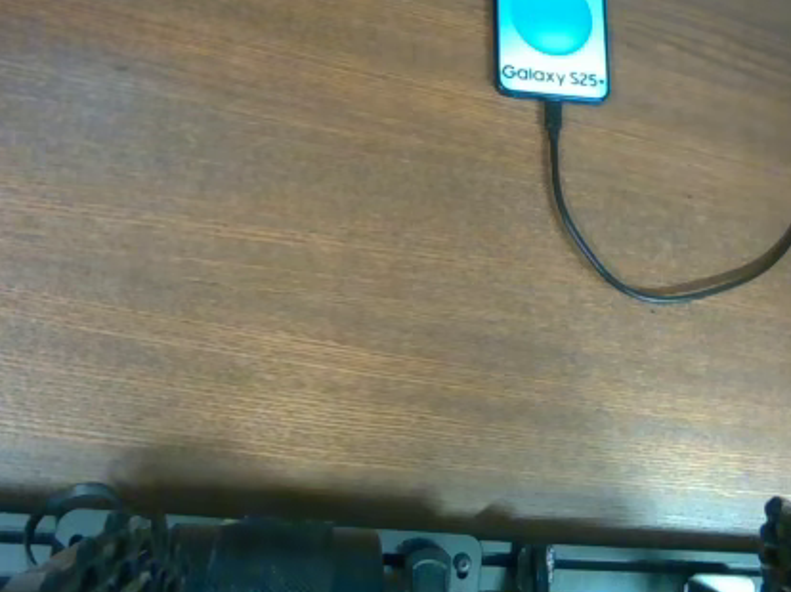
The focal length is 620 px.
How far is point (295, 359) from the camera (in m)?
0.341
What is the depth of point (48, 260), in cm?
31.6
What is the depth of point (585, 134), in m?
0.402
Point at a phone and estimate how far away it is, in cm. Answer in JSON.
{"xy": [553, 35], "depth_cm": 39.5}
